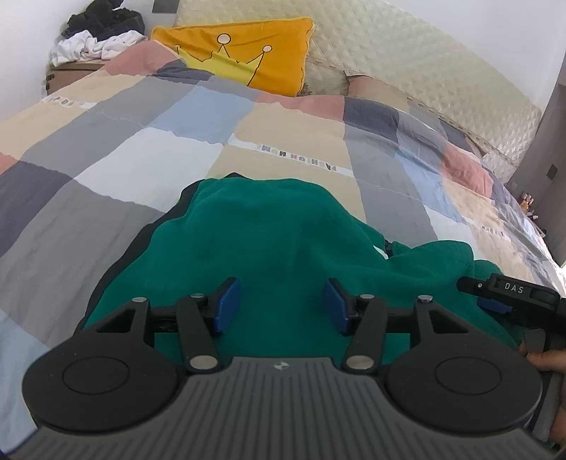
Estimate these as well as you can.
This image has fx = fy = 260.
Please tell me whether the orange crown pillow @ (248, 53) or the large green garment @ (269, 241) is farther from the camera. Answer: orange crown pillow
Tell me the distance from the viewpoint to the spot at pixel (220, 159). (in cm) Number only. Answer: 40.1
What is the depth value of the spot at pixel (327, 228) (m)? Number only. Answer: 0.208
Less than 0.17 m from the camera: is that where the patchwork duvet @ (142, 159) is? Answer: No.
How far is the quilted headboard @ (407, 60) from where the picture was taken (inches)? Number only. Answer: 32.8
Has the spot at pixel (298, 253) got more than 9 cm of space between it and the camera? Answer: Yes.
